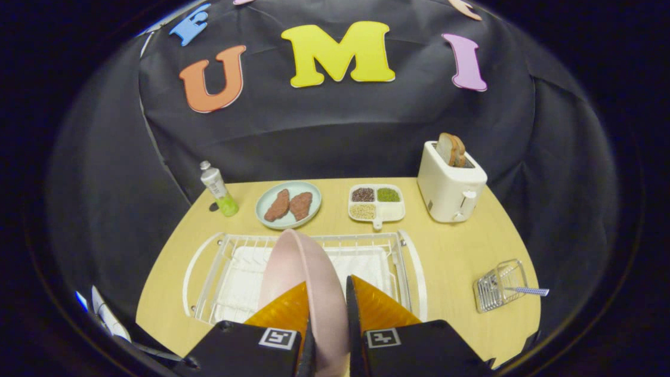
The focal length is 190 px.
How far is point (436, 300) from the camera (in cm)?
31.1
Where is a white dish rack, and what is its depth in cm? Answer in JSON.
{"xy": [366, 256], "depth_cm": 41.5}
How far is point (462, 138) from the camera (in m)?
0.60
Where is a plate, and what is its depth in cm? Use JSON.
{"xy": [296, 187], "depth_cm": 63.9}
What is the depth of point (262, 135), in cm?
62.7
